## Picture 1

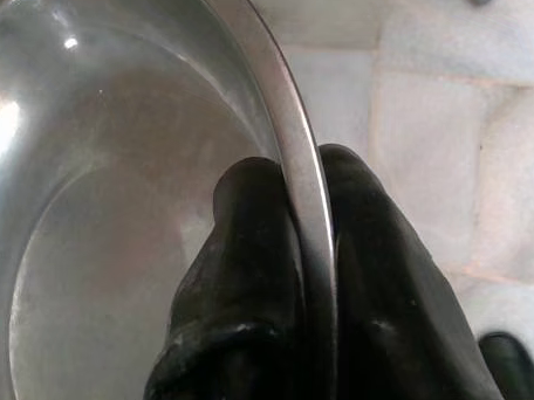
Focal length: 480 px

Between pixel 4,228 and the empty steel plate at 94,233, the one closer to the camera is the empty steel plate at 94,233.
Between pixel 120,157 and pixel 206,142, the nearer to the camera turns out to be pixel 206,142.
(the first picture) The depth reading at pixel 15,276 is 17.4 cm.
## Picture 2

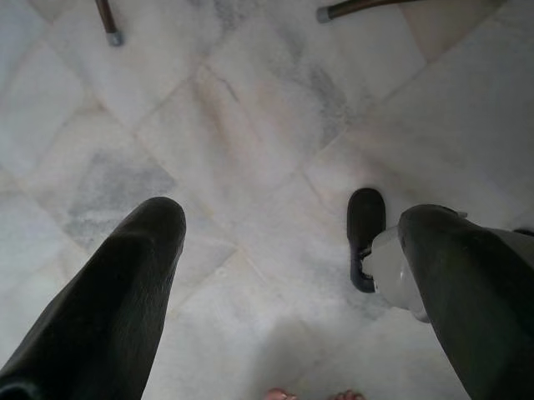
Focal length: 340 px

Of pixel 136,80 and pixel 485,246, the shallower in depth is pixel 485,246.
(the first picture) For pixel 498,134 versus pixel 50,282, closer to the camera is pixel 50,282.
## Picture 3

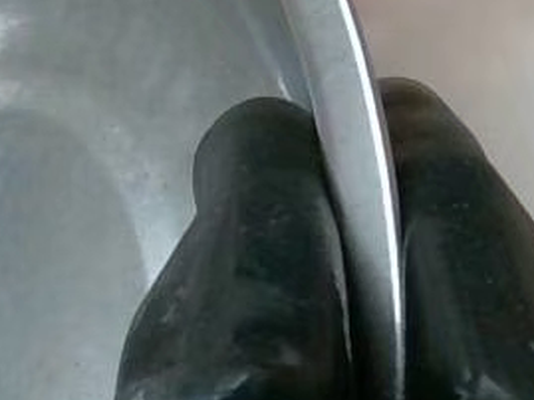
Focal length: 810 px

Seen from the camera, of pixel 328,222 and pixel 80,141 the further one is pixel 80,141.
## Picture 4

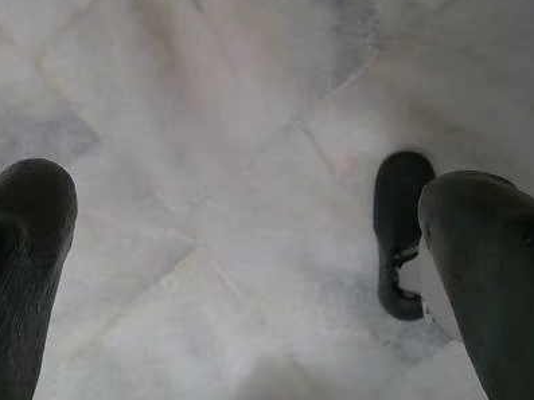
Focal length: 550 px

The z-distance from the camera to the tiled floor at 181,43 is 62.6 cm.
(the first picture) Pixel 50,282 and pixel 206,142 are 8.2 cm apart.
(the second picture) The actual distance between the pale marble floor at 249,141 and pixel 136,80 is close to 24.8 cm.
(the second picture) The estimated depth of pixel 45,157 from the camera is 67.5 cm.
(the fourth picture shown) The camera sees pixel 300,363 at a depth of 67.1 cm.
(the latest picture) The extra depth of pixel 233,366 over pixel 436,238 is 57.5 cm.
